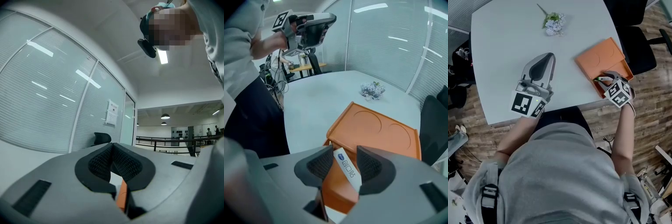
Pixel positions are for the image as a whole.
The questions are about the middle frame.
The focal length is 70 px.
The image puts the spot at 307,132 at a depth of 228 mm.
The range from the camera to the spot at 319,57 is 1875 mm.
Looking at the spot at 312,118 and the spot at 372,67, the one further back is the spot at 372,67.
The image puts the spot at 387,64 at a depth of 571 mm.
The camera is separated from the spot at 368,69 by 846 mm.
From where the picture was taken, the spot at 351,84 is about 532 mm away.
